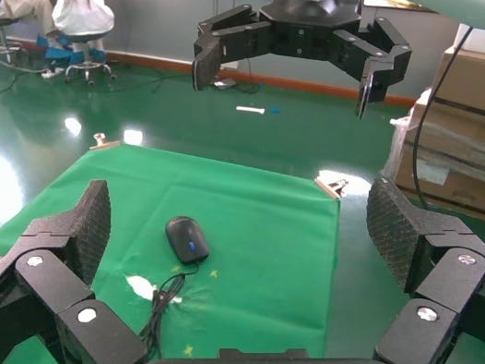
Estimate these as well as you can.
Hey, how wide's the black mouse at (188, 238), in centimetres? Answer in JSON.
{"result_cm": 5.7}
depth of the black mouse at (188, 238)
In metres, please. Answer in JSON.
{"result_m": 0.670}
